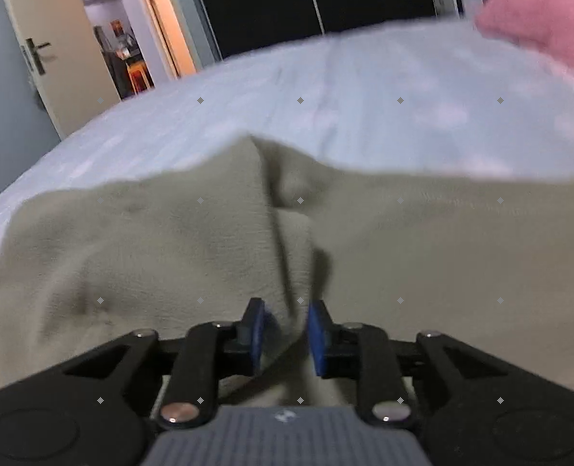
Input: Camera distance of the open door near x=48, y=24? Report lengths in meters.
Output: roughly 1.753 m
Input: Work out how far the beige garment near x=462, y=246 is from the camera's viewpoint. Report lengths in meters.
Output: roughly 0.208 m
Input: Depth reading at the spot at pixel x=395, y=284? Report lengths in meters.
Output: roughly 0.203 m
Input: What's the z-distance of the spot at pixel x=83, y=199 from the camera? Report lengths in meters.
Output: roughly 0.284 m
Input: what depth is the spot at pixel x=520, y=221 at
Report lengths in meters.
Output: roughly 0.206 m
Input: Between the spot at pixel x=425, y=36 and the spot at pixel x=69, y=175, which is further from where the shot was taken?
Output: the spot at pixel x=425, y=36
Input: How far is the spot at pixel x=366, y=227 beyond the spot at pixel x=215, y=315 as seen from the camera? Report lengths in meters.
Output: roughly 0.066 m
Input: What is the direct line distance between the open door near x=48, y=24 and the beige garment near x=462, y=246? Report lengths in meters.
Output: roughly 2.723 m
